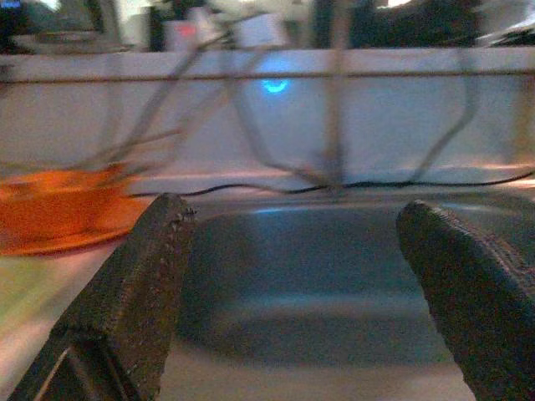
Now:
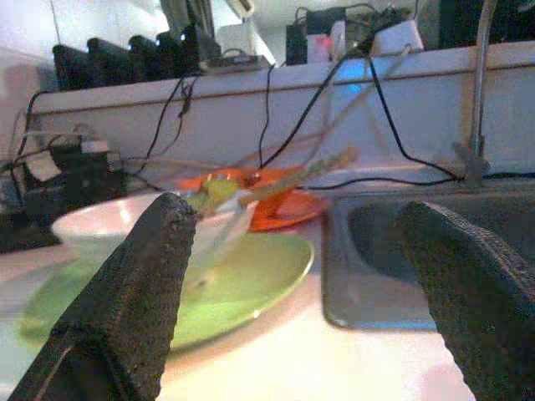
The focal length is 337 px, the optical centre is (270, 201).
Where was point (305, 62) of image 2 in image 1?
[165, 51]
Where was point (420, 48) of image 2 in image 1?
[279, 45]
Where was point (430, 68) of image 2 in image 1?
[291, 69]
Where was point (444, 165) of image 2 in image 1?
[307, 173]
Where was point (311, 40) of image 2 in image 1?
[170, 26]
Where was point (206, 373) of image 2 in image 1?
out of view
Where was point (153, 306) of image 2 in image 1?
on the gripper
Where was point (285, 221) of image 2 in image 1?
[94, 238]
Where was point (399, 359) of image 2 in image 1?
out of view
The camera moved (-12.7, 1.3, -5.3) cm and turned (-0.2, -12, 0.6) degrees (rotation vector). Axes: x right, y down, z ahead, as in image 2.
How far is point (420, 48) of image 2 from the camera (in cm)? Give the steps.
Match in image 1: (279, 45)
Lens distortion: small
Corrected for the turn = (279, 45) rotated by (0.2, 12, -0.6) degrees = (349, 39)
Shift in x = 349 - 420 = -71 px
Pixels from centre = 349 - 270 = 79 px
Depth = (focal length * move right - pixels from centre * move ahead) / shift = (337 * (-12.7) - 79 * (-5.3)) / (-71) = (-4279.9 - (-418.7)) / (-71) = -3861.2 / (-71) = 54.4 cm
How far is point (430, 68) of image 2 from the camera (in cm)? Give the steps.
Match in image 1: (291, 69)
Lens distortion: small
Corrected for the turn = (291, 69) rotated by (0.2, 12, -0.6) degrees = (362, 62)
Shift in x = 362 - 430 = -68 px
Pixels from centre = 362 - 270 = 92 px
Depth = (focal length * move right - pixels from centre * move ahead) / shift = (337 * (-12.7) - 92 * (-5.3)) / (-68) = (-4279.9 - (-487.6)) / (-68) = -3792.3 / (-68) = 55.8 cm
